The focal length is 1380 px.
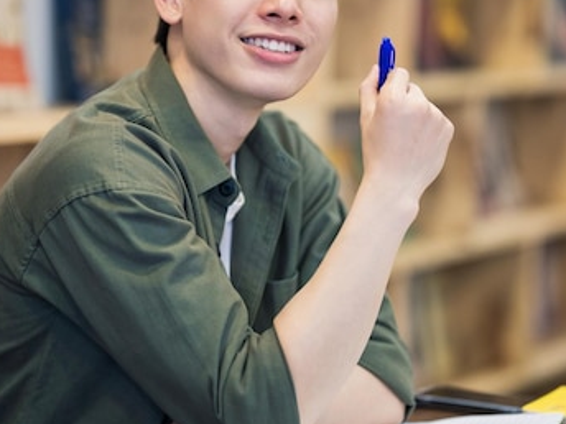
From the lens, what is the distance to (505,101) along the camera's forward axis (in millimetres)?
4356

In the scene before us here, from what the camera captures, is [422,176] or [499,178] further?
[499,178]

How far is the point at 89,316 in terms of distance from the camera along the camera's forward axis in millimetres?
1508

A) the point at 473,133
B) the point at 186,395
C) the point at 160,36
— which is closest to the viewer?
the point at 186,395

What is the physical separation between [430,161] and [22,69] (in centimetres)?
132

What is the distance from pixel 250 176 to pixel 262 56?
0.69ft

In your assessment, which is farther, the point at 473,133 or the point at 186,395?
the point at 473,133

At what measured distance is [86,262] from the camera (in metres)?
1.50

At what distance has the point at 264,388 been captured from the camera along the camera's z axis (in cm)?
144

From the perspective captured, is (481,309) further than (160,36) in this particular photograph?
Yes

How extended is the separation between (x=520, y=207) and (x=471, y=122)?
0.67 metres

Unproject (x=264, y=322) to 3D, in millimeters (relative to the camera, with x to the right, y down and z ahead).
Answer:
(-25, 146, 1821)

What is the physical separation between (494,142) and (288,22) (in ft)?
8.44

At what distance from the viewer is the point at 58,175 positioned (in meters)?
1.53

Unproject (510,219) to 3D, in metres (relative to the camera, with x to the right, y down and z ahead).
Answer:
(0.67, 0.02, 4.09)

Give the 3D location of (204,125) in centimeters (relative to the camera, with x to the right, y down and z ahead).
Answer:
(-10, -11, 175)

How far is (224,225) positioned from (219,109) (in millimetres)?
149

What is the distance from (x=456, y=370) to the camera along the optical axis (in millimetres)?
4038

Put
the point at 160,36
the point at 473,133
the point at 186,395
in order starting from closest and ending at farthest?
the point at 186,395 → the point at 160,36 → the point at 473,133

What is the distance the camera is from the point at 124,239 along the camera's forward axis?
1474 millimetres

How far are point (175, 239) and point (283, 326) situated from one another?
151 millimetres

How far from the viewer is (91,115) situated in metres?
1.63

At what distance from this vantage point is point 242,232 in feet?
5.88
